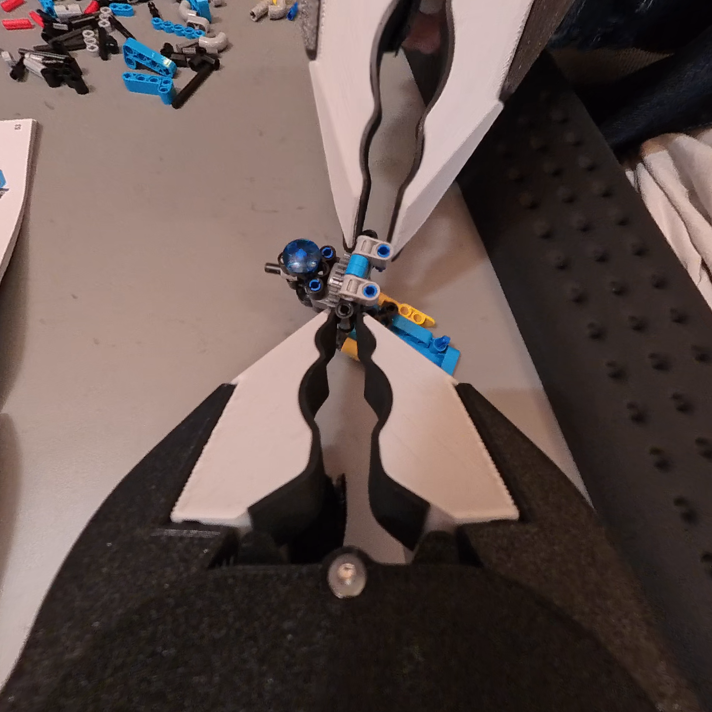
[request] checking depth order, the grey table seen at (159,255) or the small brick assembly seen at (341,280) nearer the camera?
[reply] The small brick assembly is in front.
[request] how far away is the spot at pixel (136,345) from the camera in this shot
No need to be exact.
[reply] 17 centimetres, roughly.
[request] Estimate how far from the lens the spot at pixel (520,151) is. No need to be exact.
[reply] About 22 centimetres from the camera.
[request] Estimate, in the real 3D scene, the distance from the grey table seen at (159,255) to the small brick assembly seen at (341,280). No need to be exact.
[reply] I'd say 12 centimetres.
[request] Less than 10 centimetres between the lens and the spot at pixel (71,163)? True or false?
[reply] False
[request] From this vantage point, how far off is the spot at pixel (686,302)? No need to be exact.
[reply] Looks like 19 centimetres.
